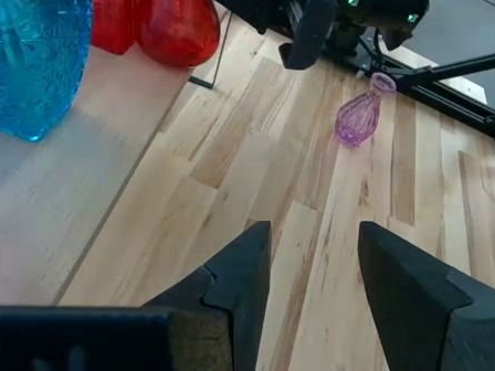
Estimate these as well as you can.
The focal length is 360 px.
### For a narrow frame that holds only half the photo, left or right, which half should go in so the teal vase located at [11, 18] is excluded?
right

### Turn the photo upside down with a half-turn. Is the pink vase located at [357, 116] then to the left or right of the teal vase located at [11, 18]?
left

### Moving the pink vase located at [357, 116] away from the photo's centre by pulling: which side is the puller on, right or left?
right

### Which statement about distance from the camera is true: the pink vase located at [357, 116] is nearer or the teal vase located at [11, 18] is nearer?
the teal vase is nearer

